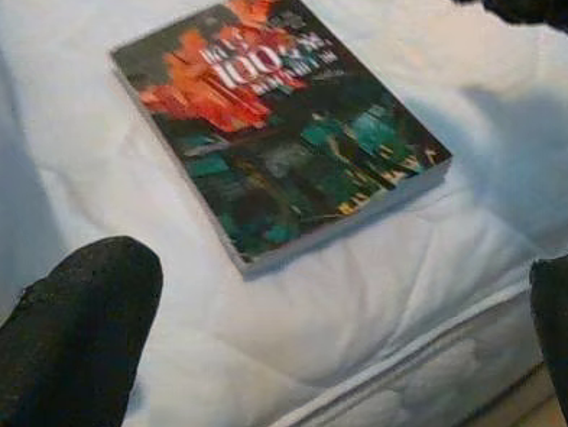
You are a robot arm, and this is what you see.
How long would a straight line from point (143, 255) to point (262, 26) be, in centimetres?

They're about 35.5 centimetres apart.

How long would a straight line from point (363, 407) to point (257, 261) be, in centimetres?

They're about 13.3 centimetres apart.

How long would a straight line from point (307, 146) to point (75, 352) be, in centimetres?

They're about 30.3 centimetres apart.

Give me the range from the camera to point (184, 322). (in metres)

Depth: 0.306 metres.

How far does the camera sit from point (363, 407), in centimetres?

38.1 centimetres from the camera.

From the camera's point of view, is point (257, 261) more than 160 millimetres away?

Yep

